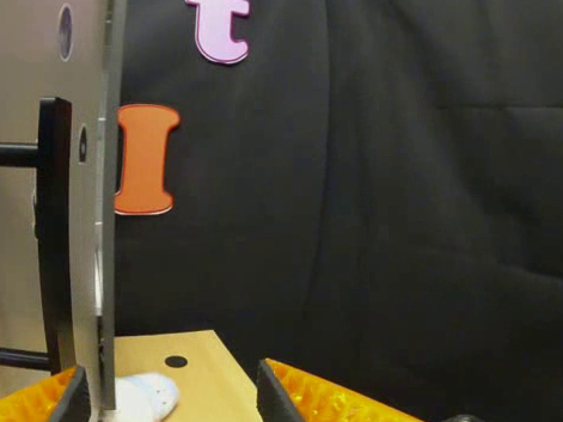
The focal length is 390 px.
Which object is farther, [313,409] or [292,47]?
[292,47]

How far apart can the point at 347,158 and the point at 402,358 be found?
0.646 metres

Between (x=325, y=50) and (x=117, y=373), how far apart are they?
1.151 m

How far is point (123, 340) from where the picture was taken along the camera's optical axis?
0.918 meters

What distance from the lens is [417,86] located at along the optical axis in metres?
0.895

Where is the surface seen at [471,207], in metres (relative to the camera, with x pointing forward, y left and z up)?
(0.791, -0.436, 0.004)

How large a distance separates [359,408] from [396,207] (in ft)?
2.976

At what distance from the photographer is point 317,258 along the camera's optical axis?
47.40 inches

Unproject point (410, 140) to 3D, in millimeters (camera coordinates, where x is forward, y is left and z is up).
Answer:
(929, -339, 193)

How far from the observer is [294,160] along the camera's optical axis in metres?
1.086

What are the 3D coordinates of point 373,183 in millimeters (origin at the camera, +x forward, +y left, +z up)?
(1036, -258, 81)

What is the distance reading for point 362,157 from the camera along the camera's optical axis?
1.070 metres

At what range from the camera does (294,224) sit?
1.120 m

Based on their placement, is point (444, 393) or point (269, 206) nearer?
point (444, 393)

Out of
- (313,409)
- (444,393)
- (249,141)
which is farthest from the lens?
(249,141)

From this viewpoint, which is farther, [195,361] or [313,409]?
[195,361]

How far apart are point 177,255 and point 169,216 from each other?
0.123 meters

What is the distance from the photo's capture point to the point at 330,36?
1134 mm

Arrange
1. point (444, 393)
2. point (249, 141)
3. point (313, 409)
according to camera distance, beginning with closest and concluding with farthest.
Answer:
1. point (313, 409)
2. point (444, 393)
3. point (249, 141)

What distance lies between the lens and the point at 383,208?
101.0 centimetres

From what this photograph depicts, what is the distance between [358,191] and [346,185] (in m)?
0.051

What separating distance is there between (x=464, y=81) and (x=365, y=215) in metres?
0.486

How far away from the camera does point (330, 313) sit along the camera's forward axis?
3.784 feet
